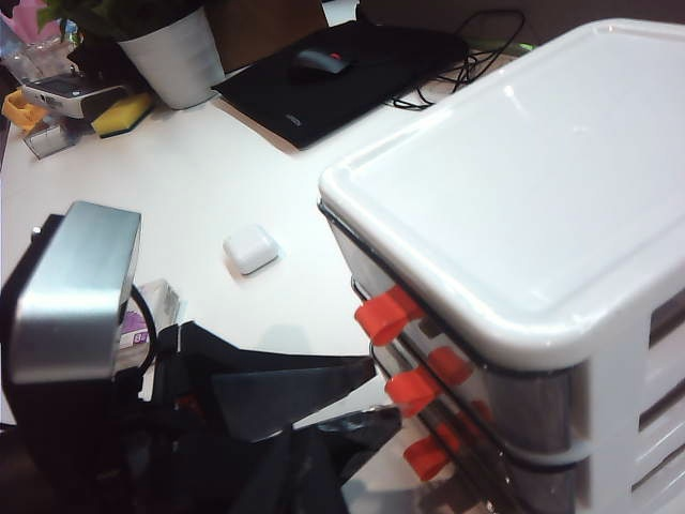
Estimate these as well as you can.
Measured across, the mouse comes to 4.4 cm.
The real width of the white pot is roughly 13.0 cm.
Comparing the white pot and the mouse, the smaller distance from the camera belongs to the mouse.
